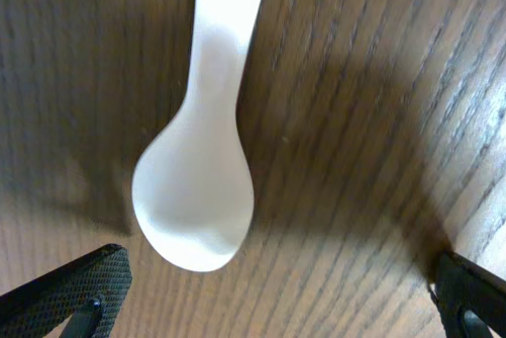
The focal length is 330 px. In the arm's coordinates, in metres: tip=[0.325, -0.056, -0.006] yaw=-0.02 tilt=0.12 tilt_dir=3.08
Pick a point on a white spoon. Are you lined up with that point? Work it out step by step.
White spoon: pixel (192, 179)
Where the gripper would land: (282, 256)
Gap right in the image ≈ -0.024 m
Gap up in the image ≈ 0.029 m
Image right, in the arm's axes = (cos(yaw), sin(yaw)) = (cos(-0.02), sin(-0.02)) = (1.000, -0.020)
Image up, in the arm's axes = (-sin(yaw), cos(yaw)) = (0.020, 1.000)
Move = gap right × image right + gap up × image up = -0.024 × (1.000, -0.020) + 0.029 × (0.020, 1.000) = (-0.023, 0.029) m
New position = tip + move = (0.325, -0.056) + (-0.023, 0.029) = (0.302, -0.027) m
Distance to move = √((-0.023)² + 0.029²) = 0.037 m
Lined up (within 0.02 m)? 0.037 ≥ 0.02, so no
